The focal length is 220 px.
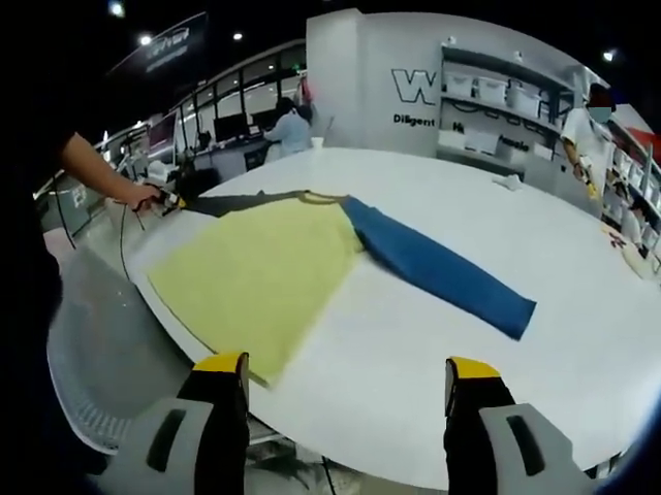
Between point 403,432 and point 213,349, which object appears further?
point 213,349

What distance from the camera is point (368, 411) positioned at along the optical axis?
161mm

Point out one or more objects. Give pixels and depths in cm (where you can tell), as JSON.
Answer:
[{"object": "white table", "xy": [578, 340]}, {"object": "dark grey sleeve", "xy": [232, 201], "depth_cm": 56.3}, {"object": "blue sleeve", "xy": [443, 269], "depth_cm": 30.6}]

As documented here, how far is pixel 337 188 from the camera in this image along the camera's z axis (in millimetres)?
595

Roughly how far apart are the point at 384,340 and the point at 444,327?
0.247 ft

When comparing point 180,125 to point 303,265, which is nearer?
point 303,265

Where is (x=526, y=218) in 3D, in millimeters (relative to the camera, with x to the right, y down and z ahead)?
(536, -118, 467)

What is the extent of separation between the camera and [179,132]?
401.8 cm

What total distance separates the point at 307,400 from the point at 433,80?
9.640ft

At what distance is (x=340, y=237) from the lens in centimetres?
37.6

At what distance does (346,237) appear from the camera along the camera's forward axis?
0.37 meters

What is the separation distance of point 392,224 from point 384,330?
0.24 metres

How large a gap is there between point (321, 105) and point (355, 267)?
2.77 metres

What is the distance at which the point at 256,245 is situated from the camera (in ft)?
1.21

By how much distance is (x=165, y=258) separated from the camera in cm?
35.3

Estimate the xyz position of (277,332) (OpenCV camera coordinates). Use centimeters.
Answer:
(-7.5, 8.4, 23.0)

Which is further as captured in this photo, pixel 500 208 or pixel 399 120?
pixel 399 120

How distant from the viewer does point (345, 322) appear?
24.4cm
